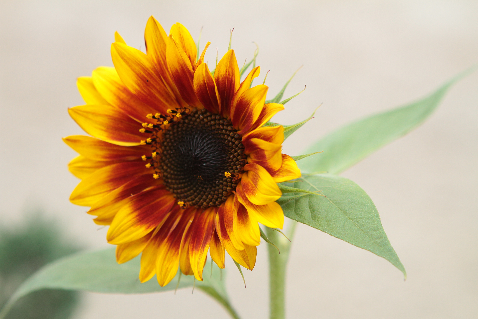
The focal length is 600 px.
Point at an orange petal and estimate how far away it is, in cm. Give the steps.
Pixel: (159, 54)
Endpoints: (148, 19), (181, 105)
Size in pixels = sqrt((181 - 148)^2 + (105 - 19)^2) = 92 px
Actual size: about 4.4 cm
Depth = focal length * actual size / size in pixels = 600 * 4.4 / 92 = 28.7 cm
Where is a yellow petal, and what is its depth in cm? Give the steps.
Pixel: (89, 91)
Endpoints: (78, 77), (101, 105)
Size in pixels = sqrt((101 - 78)^2 + (105 - 77)^2) = 36 px
Actual size: about 1.8 cm
Depth = focal length * actual size / size in pixels = 600 * 1.8 / 36 = 30.0 cm
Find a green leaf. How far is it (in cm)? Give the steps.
Pixel: (371, 133)
Endpoints: (301, 169), (473, 70)
Size in pixels = sqrt((473 - 301)^2 + (169 - 70)^2) = 198 px
Actual size: about 12.7 cm
Depth = focal length * actual size / size in pixels = 600 * 12.7 / 198 = 38.5 cm
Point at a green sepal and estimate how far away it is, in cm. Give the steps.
Pixel: (296, 190)
Endpoints: (277, 185), (325, 196)
Size in pixels = sqrt((325 - 277)^2 + (196 - 185)^2) = 49 px
Actual size: about 2.3 cm
Depth = focal length * actual size / size in pixels = 600 * 2.3 / 49 = 28.2 cm
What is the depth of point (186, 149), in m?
0.329
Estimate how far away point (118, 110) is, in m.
0.312
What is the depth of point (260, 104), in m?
0.267
